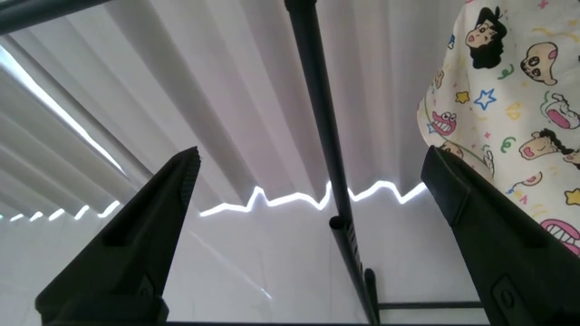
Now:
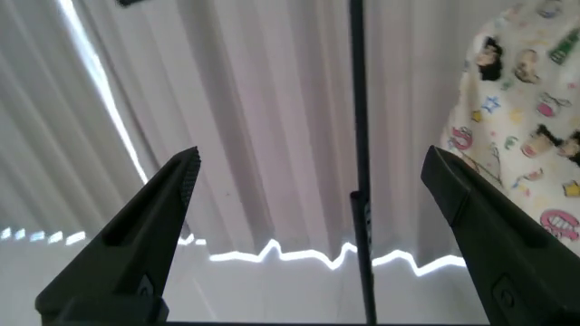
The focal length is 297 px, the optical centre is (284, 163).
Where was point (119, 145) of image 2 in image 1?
[61, 125]
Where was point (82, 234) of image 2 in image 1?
[61, 210]
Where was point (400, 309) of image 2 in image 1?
[386, 241]
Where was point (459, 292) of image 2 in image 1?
[440, 217]
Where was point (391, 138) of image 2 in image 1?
[369, 82]
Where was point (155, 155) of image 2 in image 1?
[107, 131]
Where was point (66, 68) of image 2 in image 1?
out of view
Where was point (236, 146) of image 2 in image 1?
[196, 112]
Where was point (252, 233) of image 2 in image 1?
[235, 189]
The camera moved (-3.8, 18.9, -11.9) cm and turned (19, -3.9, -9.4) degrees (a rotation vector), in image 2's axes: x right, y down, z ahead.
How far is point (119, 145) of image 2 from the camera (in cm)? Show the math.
In image 1: (61, 125)
Lens distortion: small
Without the rotation = (61, 125) rotated by (-19, 3.9, 9.4) degrees = (93, 191)
Disparity in y = 191 - 145 = 46 px
Pixels from centre = 191 - 163 = 28 px
Depth = (focal length · move down - pixels from centre · move ahead) / disparity = (297 · 18.9 - 28 · (-11.9)) / 46 = (5613.3 - (-333.2)) / 46 = 5946.5 / 46 = 129.3 cm
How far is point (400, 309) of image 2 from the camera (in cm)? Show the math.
In image 1: (386, 241)
Lens distortion: small
Without the rotation = (386, 241) rotated by (-19, 3.9, 9.4) degrees = (403, 387)
Disparity in y = 387 - 309 = 78 px
Pixels from centre = 387 - 163 = 224 px
Depth = (focal length · move down - pixels from centre · move ahead) / disparity = (297 · 18.9 - 224 · (-11.9)) / 78 = (5613.3 - (-2665.6)) / 78 = 8278.9 / 78 = 106.1 cm
